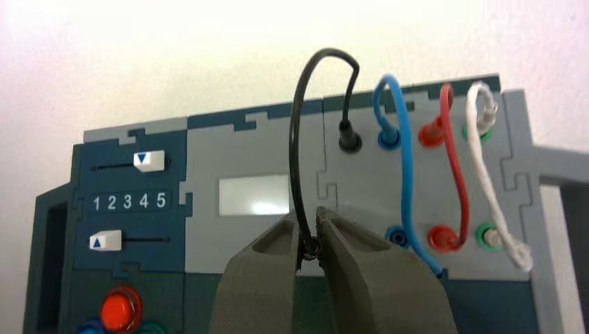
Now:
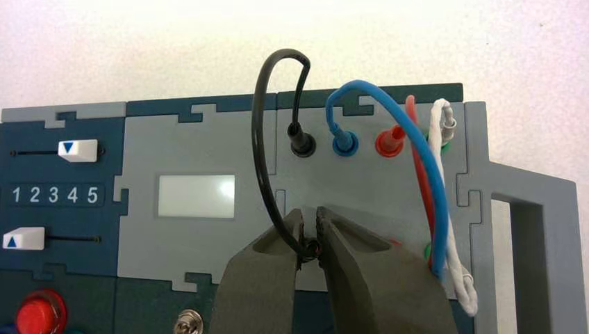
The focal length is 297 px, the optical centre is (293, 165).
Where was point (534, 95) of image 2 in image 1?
[574, 84]
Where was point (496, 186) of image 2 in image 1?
[543, 168]
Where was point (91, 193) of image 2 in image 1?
[159, 198]
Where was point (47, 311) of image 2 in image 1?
[126, 305]
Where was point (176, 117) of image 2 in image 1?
[231, 126]
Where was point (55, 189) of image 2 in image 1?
[129, 197]
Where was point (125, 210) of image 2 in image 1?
[190, 212]
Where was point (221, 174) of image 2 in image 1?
[275, 174]
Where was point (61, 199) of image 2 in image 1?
[134, 205]
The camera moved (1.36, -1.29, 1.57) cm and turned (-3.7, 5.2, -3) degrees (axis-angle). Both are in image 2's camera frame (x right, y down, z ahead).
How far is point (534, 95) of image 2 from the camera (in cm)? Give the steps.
Same point in image 1: (574, 84)
Lens distortion: small
With the camera's turn undone = (574, 84) rotated by (3.7, -5.2, 3) degrees = (535, 84)
Disparity in y = 84 − 95 = -11 px
Pixels from centre = 84 − 165 = -81 px
Depth = (focal length × move down − pixels from centre × move ahead) / disparity = (297 × (-1.29) − (-81) × 1.57) / (-11) = (-383.13 − (-127.17)) / (-11) = -255.96 / (-11) = 23.3 cm
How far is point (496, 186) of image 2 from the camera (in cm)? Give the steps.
Same point in image 1: (543, 168)
Lens distortion: small
With the camera's turn undone = (543, 168) rotated by (3.7, -5.2, 3) degrees = (500, 161)
Disparity in y = 161 − 186 = -25 px
Pixels from centre = 161 − 165 = -4 px
Depth = (focal length × move down − pixels from centre × move ahead) / disparity = (297 × (-1.29) − (-4) × 1.57) / (-25) = (-383.13 − (-6.28)) / (-25) = -376.85 / (-25) = 15.1 cm
